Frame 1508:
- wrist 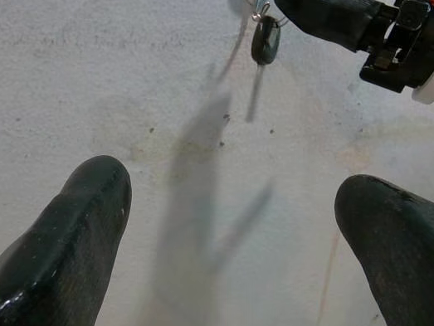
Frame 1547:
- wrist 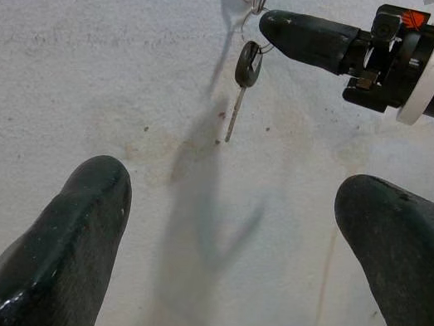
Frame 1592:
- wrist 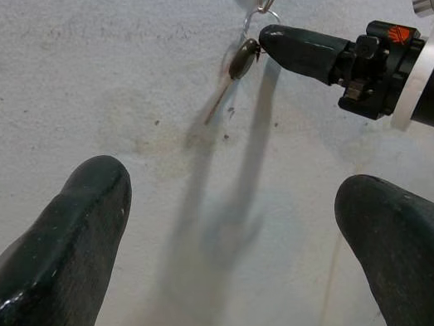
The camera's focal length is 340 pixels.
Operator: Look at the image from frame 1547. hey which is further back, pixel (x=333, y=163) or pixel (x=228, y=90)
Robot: pixel (x=333, y=163)
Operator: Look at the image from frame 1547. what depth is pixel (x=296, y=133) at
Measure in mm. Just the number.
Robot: 335
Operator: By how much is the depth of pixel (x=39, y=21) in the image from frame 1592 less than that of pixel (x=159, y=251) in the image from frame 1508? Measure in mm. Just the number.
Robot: 115
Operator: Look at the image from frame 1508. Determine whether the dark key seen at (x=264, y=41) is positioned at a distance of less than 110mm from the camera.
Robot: No
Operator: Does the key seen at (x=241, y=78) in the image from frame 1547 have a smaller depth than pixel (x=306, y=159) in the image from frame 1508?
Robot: Yes
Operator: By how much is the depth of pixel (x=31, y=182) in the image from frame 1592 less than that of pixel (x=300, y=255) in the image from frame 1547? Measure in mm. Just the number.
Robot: 164
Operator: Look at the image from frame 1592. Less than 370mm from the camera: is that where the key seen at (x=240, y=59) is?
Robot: Yes
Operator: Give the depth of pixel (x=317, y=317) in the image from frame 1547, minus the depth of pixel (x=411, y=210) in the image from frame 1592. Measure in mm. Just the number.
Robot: 417
